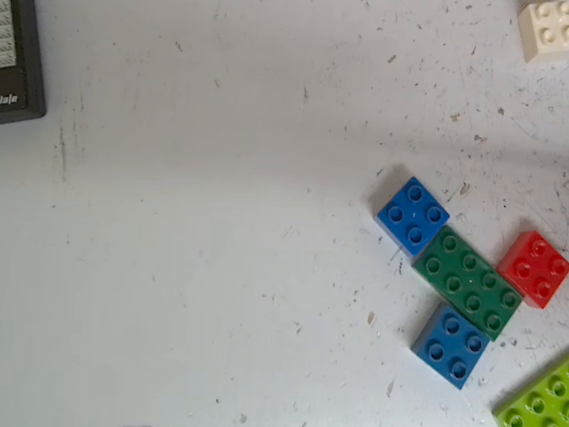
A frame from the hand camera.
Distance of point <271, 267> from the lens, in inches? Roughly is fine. ~12 in.
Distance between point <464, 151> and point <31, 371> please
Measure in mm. ~265 mm.
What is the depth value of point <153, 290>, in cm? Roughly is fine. ~31 cm.
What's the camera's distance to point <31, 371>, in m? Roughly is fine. ~0.31 m.
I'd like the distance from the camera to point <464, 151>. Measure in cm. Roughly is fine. ~30 cm.
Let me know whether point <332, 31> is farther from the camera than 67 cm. No.
